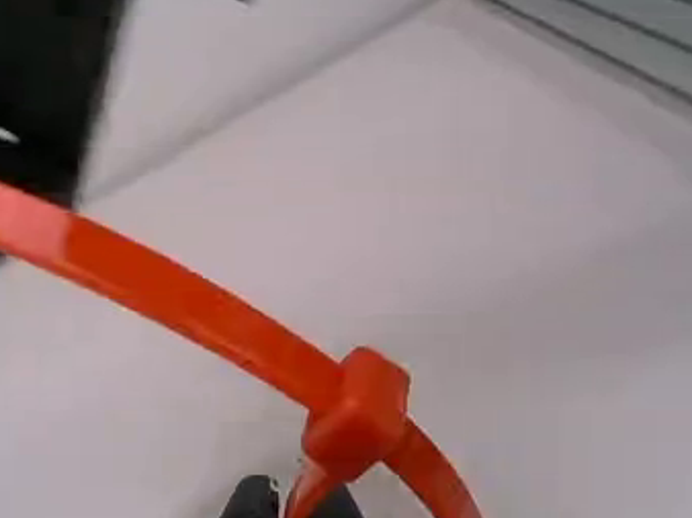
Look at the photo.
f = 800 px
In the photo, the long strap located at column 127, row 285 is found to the left of the gripper.
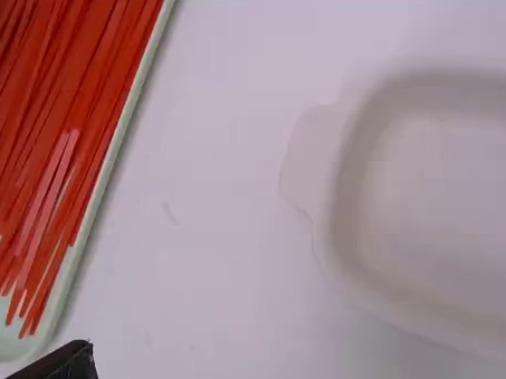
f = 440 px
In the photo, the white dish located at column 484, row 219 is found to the right of the gripper.
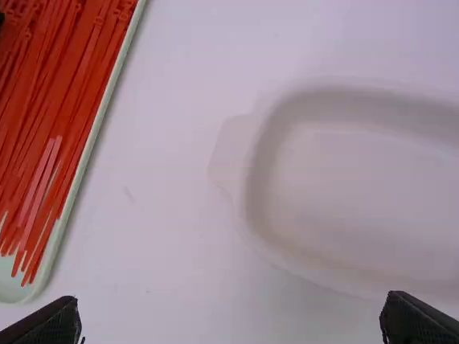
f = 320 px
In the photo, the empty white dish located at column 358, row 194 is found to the right of the gripper.
